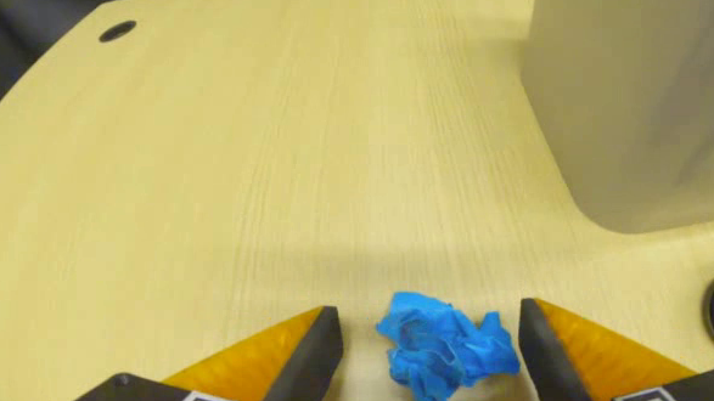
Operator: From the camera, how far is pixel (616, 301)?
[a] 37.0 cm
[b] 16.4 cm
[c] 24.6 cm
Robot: b
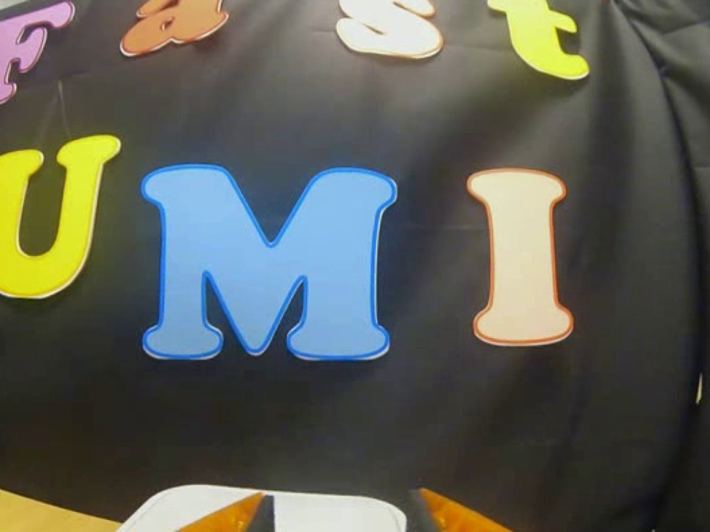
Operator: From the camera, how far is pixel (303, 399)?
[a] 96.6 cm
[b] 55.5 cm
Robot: b
